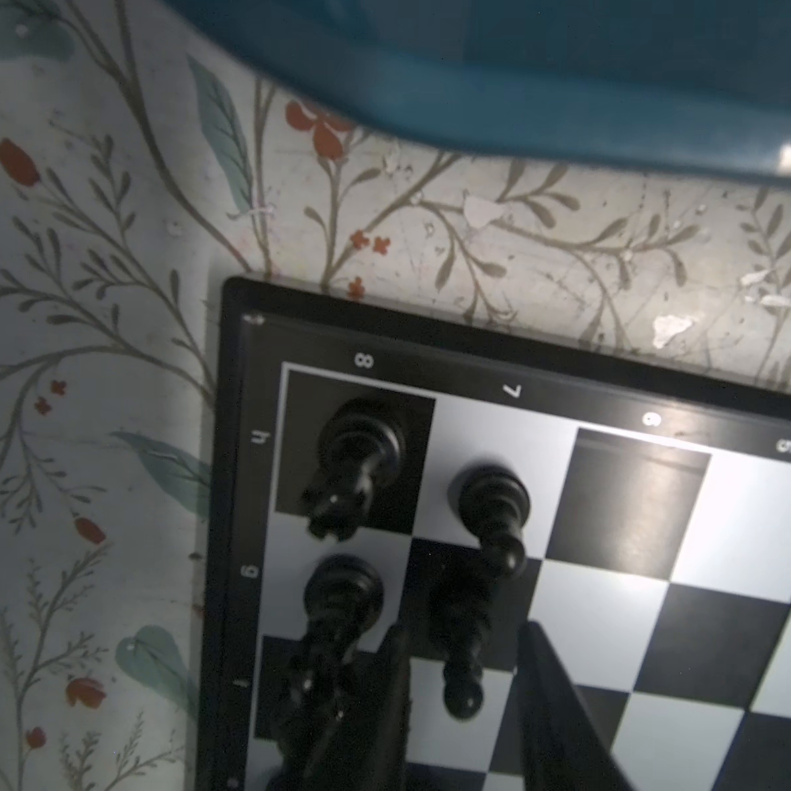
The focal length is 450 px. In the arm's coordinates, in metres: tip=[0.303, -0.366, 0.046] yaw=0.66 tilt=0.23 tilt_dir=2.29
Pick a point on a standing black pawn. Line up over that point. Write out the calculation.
Standing black pawn: at (462, 657)
Going straight down, the gripper lands at: (458, 652)
Error right in the image ~ 0.000 m
Error up in the image ~ -0.001 m
Image right, in the arm's axes = (cos(yaw), sin(yaw)) = (cos(0.66), sin(0.66)) = (0.790, 0.613)
Image up, in the arm's axes = (-sin(yaw), cos(yaw)) = (-0.613, 0.790)
Move = error right * image right + error up * image up = 0.000 * (0.790, 0.613) + (-0.001) * (-0.613, 0.790) = (0.001, -0.001) m
Goal = tip + move = (0.303, -0.366) + (0.001, -0.001) = (0.304, -0.367) m
Length of the move = sqrt(0.001**2 + (-0.001)**2) = 0.001 m
Lined up before the move (within 0.02 m)? 0.001 < 0.02, so yes
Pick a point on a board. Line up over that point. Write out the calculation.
Board: at (627, 505)
Going straight down, the gripper lands at: (458, 652)
Error right in the image ~ 0.039 m
Error up in the image ~ 0.024 m
Image right, in the arm's axes = (cos(yaw), sin(yaw)) = (cos(0.66), sin(0.66)) = (0.790, 0.613)
Image up, in the arm's axes = (-sin(yaw), cos(yaw)) = (-0.613, 0.790)
Move = error right * image right + error up * image up = 0.039 * (0.790, 0.613) + 0.024 * (-0.613, 0.790) = (0.016, 0.043) m
Goal = tip + move = (0.303, -0.366) + (0.016, 0.043) = (0.319, -0.323) m
Length of the move = sqrt(0.016**2 + 0.043**2) = 0.046 m
Lined up before the move (within 0.02 m)? 0.046 >= 0.02, so no
